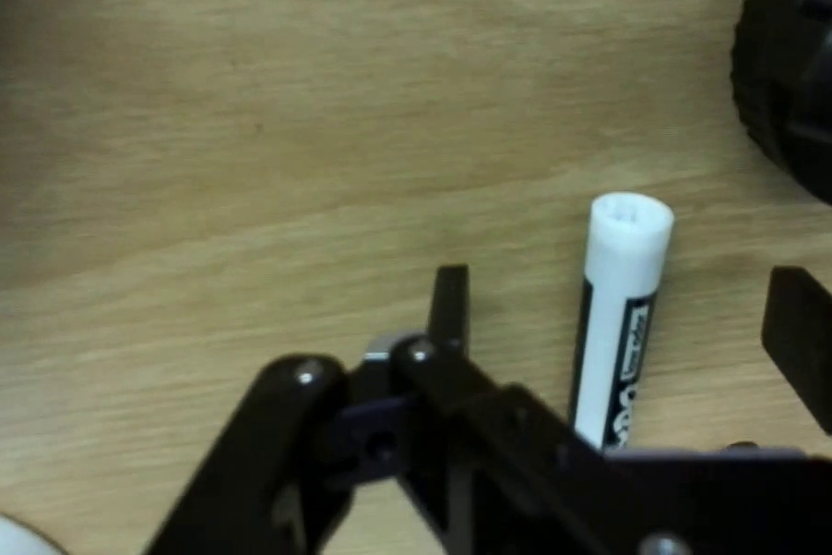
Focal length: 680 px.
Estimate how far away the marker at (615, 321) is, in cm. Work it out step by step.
True size ≈ 1.6 cm
Opposite edges: (579, 317), (649, 325)
Apparent size = √((649 - 579)² + (325 - 317)²) = 70 px
Depth = focal length × true size / apparent size = 680 × 1.6 / 70 = 15.5 cm
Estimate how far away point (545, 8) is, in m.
0.138
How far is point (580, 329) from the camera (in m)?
0.164
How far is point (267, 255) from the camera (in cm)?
15.9
